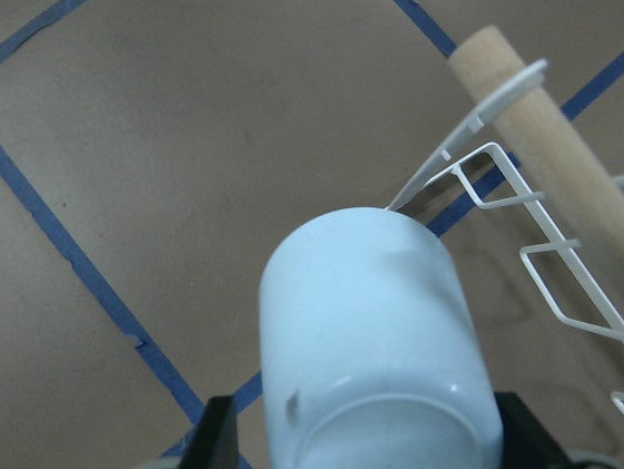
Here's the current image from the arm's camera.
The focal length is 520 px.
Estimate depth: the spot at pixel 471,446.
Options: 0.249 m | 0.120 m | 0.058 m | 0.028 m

0.120 m

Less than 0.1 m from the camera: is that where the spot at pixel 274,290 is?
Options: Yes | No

No

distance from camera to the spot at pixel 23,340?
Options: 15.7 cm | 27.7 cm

27.7 cm

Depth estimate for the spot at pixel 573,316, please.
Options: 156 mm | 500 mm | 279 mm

279 mm

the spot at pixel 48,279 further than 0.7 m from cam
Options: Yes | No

No

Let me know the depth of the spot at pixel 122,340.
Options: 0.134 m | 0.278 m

0.278 m

